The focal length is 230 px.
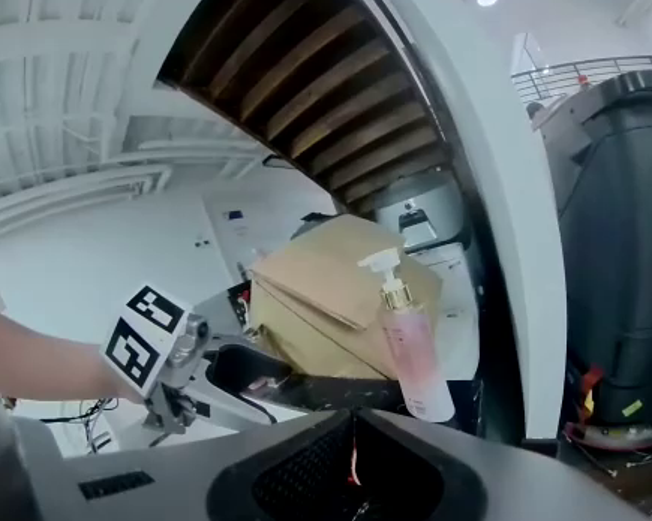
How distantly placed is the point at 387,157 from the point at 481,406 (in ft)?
7.169

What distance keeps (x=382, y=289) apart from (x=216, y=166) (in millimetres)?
3406

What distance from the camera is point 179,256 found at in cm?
239.3

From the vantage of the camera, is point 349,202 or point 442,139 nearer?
point 442,139

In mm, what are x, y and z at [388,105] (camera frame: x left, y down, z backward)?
(-463, -1259, -1624)

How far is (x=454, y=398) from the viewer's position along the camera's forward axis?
275 mm

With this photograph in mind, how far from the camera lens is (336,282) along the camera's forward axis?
46.3 centimetres

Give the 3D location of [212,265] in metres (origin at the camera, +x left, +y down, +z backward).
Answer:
(1.377, 0.037, -2.646)

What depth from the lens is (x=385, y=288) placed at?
27.1 cm

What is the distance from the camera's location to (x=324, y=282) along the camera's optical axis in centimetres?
45.4

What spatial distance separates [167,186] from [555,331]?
338.6 centimetres

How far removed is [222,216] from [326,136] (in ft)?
5.740

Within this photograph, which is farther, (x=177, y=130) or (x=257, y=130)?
(x=177, y=130)

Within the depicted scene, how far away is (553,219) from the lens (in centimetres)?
32.1

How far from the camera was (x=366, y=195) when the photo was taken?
2.551 meters

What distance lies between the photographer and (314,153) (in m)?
2.125

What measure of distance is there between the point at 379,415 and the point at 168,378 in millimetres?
196

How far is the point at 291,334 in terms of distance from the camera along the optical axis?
20.19 inches

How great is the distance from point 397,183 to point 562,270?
3.622ft

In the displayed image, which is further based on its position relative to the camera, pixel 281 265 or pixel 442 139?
pixel 442 139

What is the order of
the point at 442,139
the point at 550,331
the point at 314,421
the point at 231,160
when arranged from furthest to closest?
the point at 231,160 → the point at 442,139 → the point at 550,331 → the point at 314,421

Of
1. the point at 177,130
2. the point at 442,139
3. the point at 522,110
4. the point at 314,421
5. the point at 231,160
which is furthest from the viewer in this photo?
the point at 231,160

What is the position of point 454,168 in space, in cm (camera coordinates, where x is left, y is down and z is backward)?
(-120.3, -92.7, -192.3)
